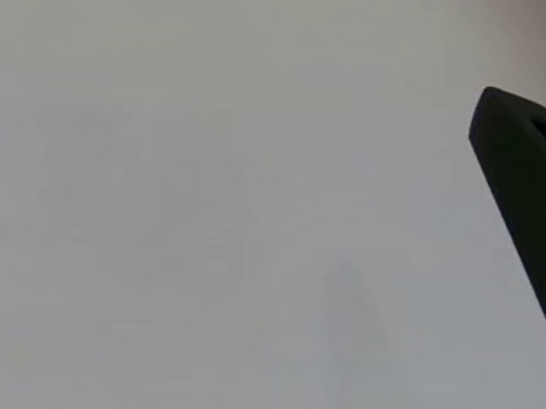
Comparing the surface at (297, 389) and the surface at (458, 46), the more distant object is the surface at (458, 46).
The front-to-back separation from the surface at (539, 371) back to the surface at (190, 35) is 0.099 m.
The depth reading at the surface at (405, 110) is 0.425 m.
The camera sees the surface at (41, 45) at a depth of 0.412 m.
